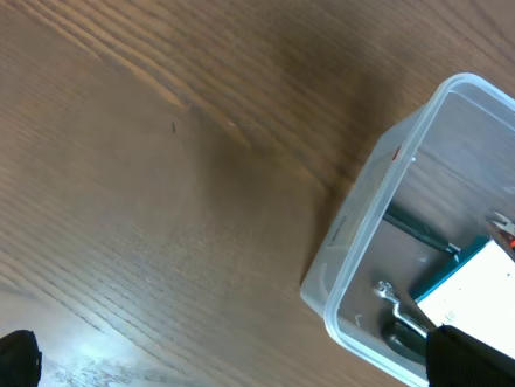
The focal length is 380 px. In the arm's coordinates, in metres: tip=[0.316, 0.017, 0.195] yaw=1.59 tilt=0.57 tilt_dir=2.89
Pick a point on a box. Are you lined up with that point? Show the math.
Box: pixel (472, 158)
Going straight down, the gripper lands at: (200, 277)
Gap right in the picture ≈ 0.236 m
Gap up in the picture ≈ 0.104 m
Picture right, in the arm's axes = (cos(yaw), sin(yaw)) = (cos(1.59), sin(1.59)) = (-0.019, 1.000)
Picture up, in the arm's axes = (-sin(yaw), cos(yaw)) = (-1.000, -0.019)
Move = gap right × picture right + gap up × picture up = 0.236 × (-0.019, 1.000) + 0.104 × (-1.000, -0.019) = (-0.108, 0.234) m
Target = tip + move = (0.316, 0.017) + (-0.108, 0.234) = (0.208, 0.251) m
Distance to move = √((-0.108)² + 0.234²) = 0.258 m
Lined up (within 0.02 m)? 0.258 ≥ 0.02, so no
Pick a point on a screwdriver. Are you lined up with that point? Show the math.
Screwdriver: pixel (397, 216)
Going straight down, the gripper lands at: (200, 277)
Gap right in the picture ≈ 0.166 m
Gap up in the picture ≈ 0.051 m
Picture right, in the arm's axes = (cos(yaw), sin(yaw)) = (cos(1.59), sin(1.59)) = (-0.019, 1.000)
Picture up, in the arm's axes = (-sin(yaw), cos(yaw)) = (-1.000, -0.019)
Move = gap right × picture right + gap up × picture up = 0.166 × (-0.019, 1.000) + 0.051 × (-1.000, -0.019) = (-0.054, 0.165) m
Target = tip + move = (0.316, 0.017) + (-0.054, 0.165) = (0.262, 0.182) m
Distance to move = √((-0.054)² + 0.165²) = 0.174 m
Lined up (within 0.02 m)? 0.174 ≥ 0.02, so no
